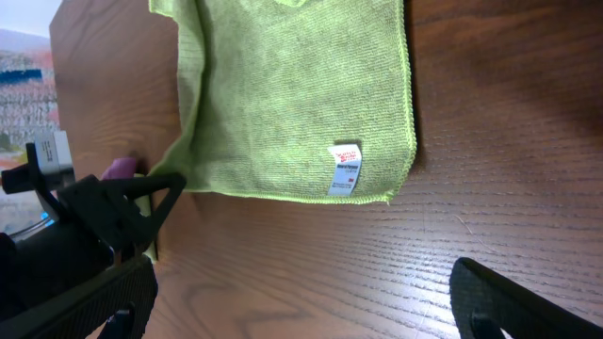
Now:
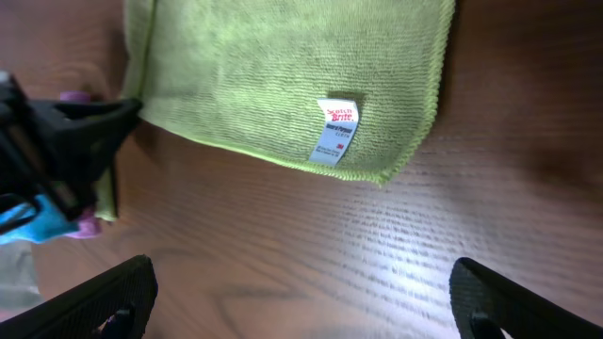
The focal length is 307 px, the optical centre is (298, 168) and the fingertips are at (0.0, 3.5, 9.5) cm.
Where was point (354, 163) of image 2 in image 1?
[364, 190]
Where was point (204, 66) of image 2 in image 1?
[237, 134]
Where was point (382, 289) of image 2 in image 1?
[374, 306]
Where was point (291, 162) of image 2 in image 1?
[313, 199]
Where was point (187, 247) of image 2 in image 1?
[216, 281]
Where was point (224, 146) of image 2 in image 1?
[255, 195]
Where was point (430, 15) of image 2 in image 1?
[395, 77]
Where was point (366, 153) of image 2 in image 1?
[372, 182]
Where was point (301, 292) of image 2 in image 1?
[306, 312]
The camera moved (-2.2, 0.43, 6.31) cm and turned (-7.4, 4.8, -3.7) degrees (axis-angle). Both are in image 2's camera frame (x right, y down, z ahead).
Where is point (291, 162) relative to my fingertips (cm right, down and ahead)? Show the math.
Match in image 1: (313, 199)
Lens distortion: small
Corrected for the turn = (313, 199) rotated by (7.4, -4.8, 3.7) degrees = (286, 159)
Shift in x = 286 - 291 = -5 px, too small to triangulate
Depth ~ 18.3 cm
Right of the camera = (x - centre x) * depth / focal length = (291 - 298) * 18.3 / 307 = -0.4 cm
Down from the camera = (y - centre y) * depth / focal length = (162 - 168) * 18.3 / 307 = -0.4 cm
From the fingertips = (right, down, depth) - fingertips = (-0.4, -0.4, 18.3) - (0.0, 3.5, 9.5) = (-0.4, -3.9, 8.8) cm
Would the fingertips close on that exact spot? no
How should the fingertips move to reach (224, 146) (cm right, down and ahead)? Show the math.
Match in image 1: (255, 195)
Lens distortion: small
Corrected for the turn = (255, 195) rotated by (7.4, -4.8, 3.7) degrees = (228, 152)
Shift in y = 152 - 146 = 6 px, too small to triangulate
Depth ~ 21.5 cm
Right of the camera = (x - centre x) * depth / focal length = (224 - 298) * 21.5 / 307 = -5.2 cm
Down from the camera = (y - centre y) * depth / focal length = (146 - 168) * 21.5 / 307 = -1.5 cm
From the fingertips = (right, down, depth) - fingertips = (-5.2, -1.5, 21.5) - (0.0, 3.5, 9.5) = (-5.2, -5.0, 12.0) cm
Would the fingertips close on that exact spot? no
